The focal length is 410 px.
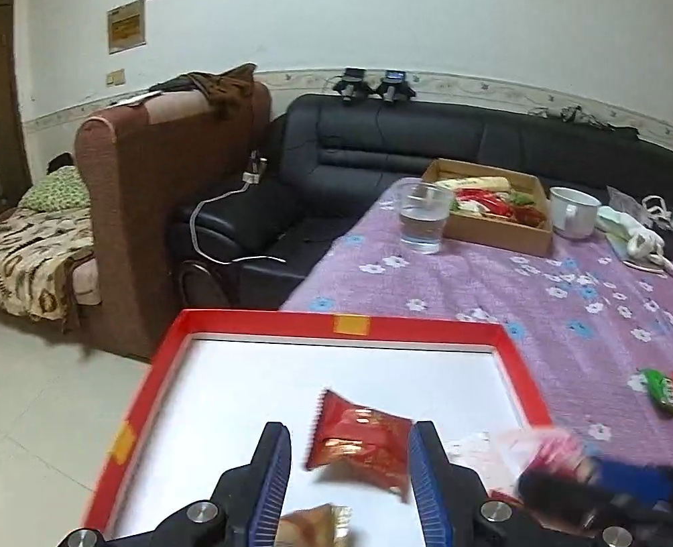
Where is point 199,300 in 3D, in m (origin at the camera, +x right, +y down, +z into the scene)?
(-0.487, 0.088, 1.414)

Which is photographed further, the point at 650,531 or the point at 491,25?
the point at 491,25

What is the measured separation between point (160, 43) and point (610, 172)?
7.414 feet

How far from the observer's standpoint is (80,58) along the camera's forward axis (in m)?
2.027

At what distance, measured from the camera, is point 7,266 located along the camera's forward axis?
1.422 metres

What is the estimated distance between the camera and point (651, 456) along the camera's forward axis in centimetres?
22.0

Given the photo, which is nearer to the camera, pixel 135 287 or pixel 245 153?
pixel 135 287

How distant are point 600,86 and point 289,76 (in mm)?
1406

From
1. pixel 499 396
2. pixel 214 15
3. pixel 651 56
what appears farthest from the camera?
pixel 214 15

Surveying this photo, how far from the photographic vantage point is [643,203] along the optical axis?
4.200 feet

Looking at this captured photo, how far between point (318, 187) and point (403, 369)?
1360mm

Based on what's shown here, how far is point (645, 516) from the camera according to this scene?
8.6cm

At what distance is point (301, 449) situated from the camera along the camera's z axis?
0.233m

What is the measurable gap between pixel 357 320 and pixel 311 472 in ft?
0.428

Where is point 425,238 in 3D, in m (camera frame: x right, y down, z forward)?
(0.109, -0.045, 0.502)

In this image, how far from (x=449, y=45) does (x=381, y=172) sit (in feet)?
2.226

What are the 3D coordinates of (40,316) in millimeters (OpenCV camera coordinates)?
(-1249, 136, 1414)

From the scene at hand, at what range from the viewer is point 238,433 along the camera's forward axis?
0.790ft

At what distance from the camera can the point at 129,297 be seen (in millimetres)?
1279

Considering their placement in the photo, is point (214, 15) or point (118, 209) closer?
point (118, 209)

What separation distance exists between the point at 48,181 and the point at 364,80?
1.897m

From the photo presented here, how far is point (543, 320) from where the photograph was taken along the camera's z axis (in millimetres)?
377

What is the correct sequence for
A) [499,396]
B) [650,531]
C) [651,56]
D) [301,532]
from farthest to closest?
[651,56] > [499,396] > [301,532] > [650,531]
